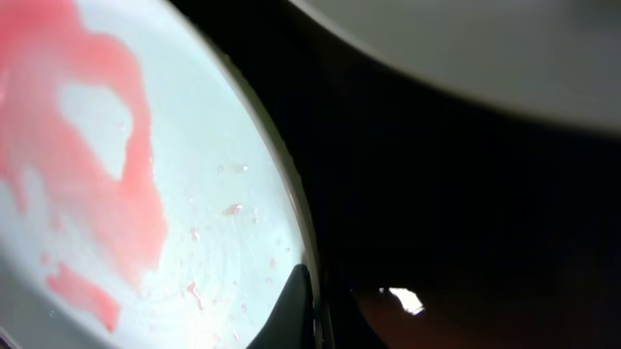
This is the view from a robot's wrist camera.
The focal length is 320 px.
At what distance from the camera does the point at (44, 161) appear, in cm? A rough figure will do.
13 centimeters
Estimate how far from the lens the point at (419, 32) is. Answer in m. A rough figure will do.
0.07 meters
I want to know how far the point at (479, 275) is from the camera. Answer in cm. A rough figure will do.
8 centimeters
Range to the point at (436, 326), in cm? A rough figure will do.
9 centimeters
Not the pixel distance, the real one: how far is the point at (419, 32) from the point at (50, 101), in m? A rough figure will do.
0.14 meters
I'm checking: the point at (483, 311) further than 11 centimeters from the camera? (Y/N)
N
